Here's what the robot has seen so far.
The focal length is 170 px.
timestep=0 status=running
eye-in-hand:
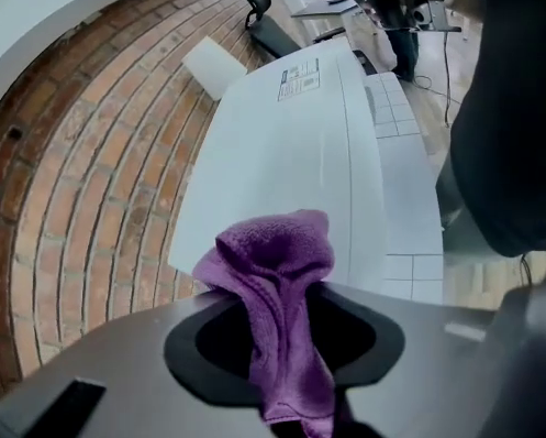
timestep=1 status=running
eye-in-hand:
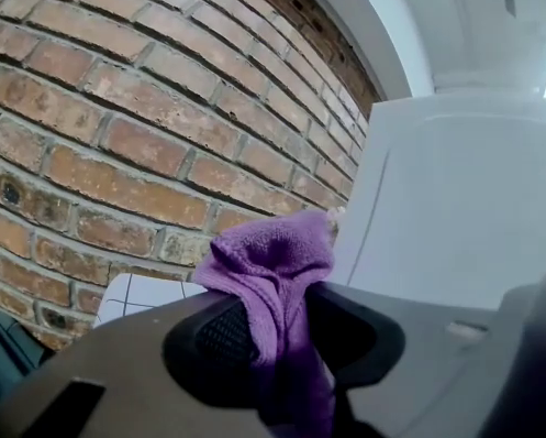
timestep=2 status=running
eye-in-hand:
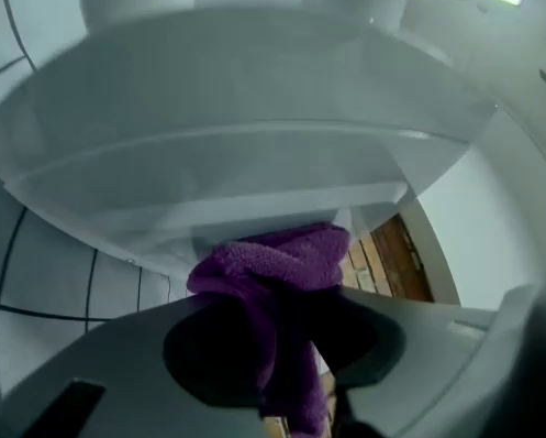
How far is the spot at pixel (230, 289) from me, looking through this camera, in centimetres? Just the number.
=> 8.1
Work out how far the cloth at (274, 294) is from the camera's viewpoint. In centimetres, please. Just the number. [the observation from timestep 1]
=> 8.6
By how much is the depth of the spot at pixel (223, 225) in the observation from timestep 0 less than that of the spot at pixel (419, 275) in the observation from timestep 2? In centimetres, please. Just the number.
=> 26.8
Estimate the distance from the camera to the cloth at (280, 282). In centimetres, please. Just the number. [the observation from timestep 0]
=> 9.6
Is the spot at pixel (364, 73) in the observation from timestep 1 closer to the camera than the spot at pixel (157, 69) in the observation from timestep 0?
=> nope
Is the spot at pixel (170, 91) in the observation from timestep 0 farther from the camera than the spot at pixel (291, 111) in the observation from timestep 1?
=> yep
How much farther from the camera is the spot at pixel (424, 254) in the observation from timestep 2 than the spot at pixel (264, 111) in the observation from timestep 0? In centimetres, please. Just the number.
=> 22.1
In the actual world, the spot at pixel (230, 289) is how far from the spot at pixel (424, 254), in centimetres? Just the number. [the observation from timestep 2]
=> 65.3
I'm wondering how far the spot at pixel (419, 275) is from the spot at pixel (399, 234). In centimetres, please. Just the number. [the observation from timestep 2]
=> 17.0
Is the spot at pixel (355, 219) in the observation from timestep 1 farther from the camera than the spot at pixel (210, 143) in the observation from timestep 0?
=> nope
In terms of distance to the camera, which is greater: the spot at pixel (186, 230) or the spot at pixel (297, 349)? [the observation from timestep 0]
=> spot at pixel (186, 230)
